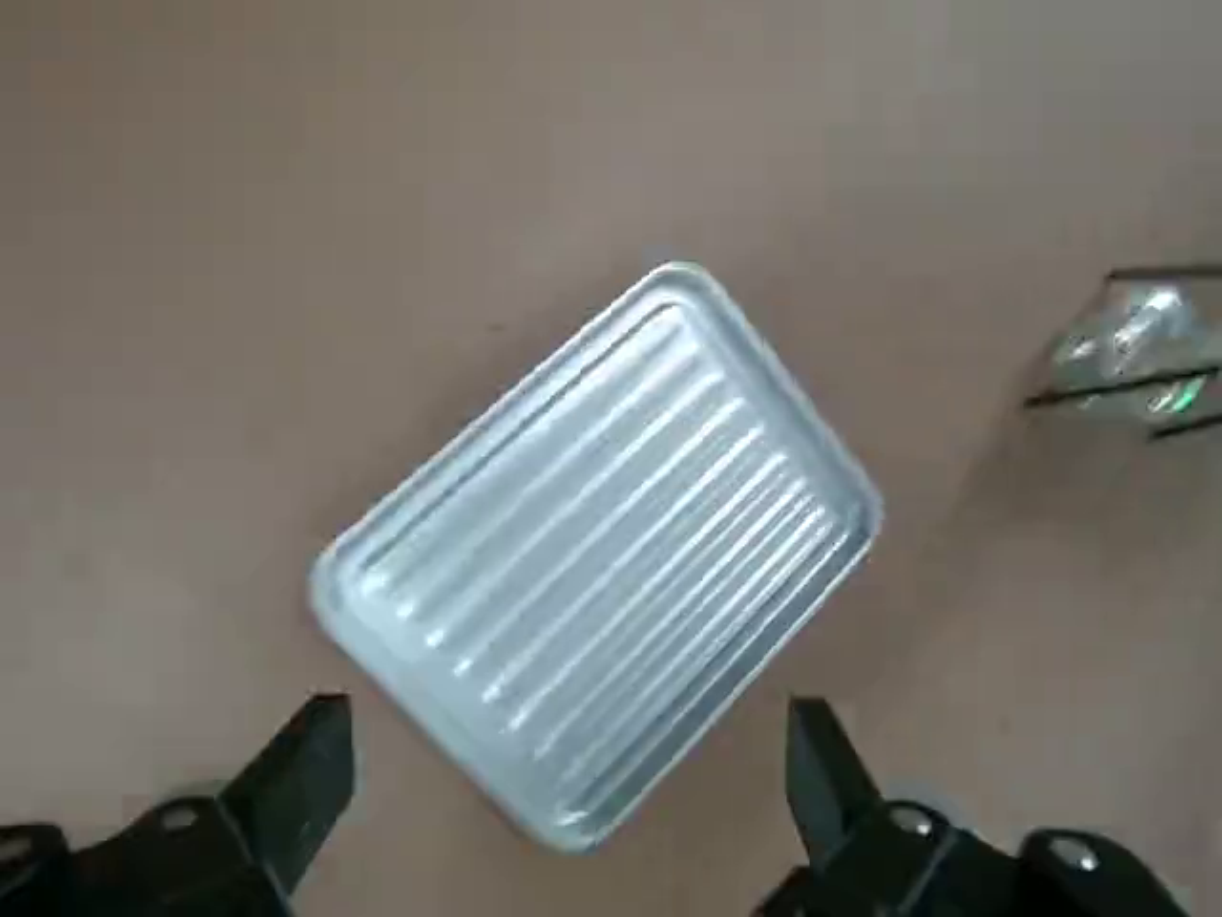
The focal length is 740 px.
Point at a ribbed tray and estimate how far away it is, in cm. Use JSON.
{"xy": [596, 549], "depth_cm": 38.5}
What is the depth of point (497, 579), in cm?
36.7
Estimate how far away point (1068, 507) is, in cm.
48.2
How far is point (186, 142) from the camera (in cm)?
33.4
